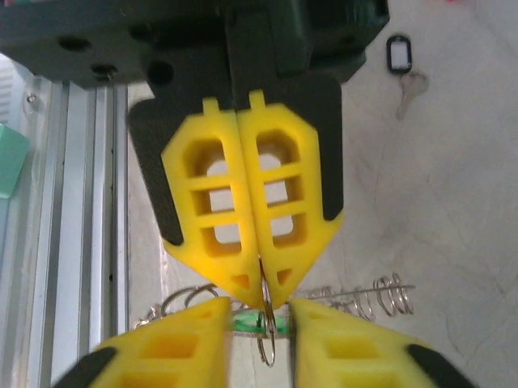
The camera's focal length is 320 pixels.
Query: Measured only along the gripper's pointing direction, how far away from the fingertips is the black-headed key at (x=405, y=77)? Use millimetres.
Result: 244 millimetres
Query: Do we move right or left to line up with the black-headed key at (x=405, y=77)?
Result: right
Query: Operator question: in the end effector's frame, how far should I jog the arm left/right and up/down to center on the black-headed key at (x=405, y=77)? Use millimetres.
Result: right: 136 millimetres, then up: 41 millimetres
